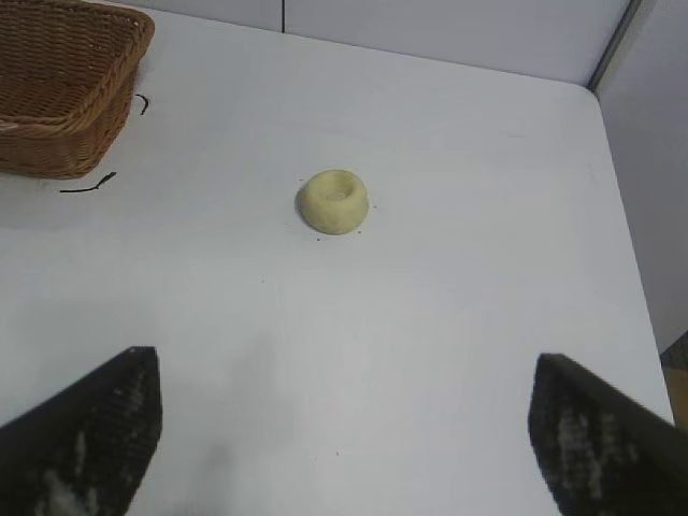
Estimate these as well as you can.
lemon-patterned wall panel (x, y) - Not in frame
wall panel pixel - (635, 162)
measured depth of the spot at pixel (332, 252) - 482 millimetres
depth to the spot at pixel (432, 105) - 638 millimetres
